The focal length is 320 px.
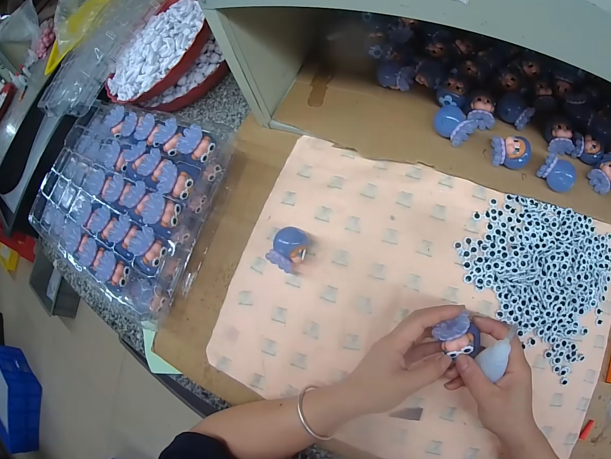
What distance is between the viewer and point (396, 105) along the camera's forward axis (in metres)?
0.401

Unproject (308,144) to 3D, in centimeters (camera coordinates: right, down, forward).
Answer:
(0.2, -11.4, 42.6)

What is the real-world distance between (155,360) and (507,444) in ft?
1.405

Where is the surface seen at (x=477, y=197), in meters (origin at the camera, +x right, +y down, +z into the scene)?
(0.209, -0.038, 0.352)

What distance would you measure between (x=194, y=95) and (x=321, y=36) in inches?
9.01

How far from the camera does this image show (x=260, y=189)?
1.395 feet

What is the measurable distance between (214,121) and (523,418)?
0.560 m

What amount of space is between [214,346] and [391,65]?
0.436 metres

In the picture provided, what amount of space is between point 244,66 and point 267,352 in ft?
1.074

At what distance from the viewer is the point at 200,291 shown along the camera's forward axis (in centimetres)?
39.7

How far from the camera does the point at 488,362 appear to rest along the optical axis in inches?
9.35

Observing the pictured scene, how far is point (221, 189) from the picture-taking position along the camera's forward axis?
1.395ft

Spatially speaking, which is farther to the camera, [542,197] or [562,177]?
[542,197]

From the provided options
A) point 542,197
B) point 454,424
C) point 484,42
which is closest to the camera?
point 454,424

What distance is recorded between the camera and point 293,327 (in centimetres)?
36.1

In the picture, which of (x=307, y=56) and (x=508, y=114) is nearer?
(x=508, y=114)

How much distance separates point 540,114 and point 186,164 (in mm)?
469

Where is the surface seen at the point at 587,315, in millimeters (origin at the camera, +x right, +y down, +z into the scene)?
(334, 115, 270)

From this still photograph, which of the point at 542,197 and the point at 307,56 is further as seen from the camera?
the point at 307,56

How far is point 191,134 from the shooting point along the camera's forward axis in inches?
13.89

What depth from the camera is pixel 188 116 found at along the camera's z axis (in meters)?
0.506

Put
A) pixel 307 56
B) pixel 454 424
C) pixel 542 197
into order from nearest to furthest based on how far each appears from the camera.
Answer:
1. pixel 454 424
2. pixel 542 197
3. pixel 307 56

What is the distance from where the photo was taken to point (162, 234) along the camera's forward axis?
350 millimetres
